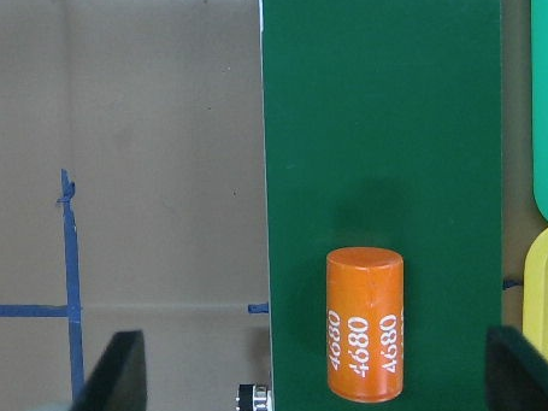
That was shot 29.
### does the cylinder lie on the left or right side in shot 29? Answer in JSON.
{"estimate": "right"}

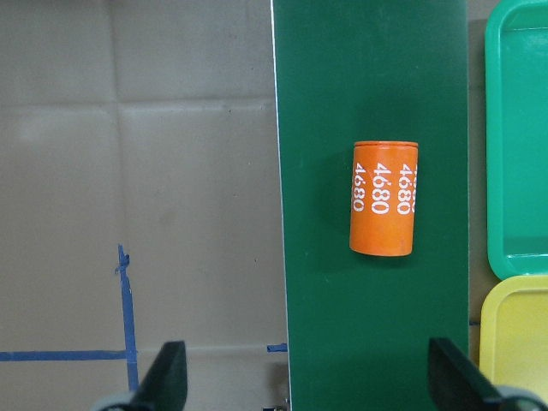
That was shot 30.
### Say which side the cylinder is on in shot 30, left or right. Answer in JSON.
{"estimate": "right"}

